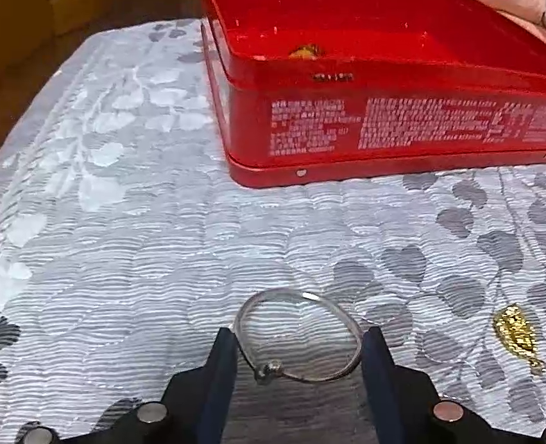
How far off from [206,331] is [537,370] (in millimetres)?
137

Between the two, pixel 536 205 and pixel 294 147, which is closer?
pixel 294 147

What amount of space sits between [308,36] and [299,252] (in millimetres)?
254

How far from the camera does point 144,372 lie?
0.418 feet

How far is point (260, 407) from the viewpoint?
122 millimetres

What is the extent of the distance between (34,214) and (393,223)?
0.179 metres

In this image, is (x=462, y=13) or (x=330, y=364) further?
(x=462, y=13)

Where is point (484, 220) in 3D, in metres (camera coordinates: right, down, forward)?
(0.111, -0.001, 0.187)

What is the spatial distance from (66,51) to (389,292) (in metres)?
1.727

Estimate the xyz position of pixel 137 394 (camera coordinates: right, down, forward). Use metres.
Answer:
(-0.048, 0.059, 0.122)

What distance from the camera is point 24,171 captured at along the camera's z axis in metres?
0.196

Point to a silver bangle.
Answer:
(297, 337)

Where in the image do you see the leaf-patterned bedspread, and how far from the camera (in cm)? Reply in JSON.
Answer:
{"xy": [145, 249], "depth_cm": 16.5}

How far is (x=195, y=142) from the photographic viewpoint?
218mm

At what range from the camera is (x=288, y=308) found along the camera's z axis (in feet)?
0.489

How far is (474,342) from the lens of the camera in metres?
0.139

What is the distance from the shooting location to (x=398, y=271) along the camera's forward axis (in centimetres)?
16.4

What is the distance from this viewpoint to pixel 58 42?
1.474m

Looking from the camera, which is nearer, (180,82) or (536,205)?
(536,205)
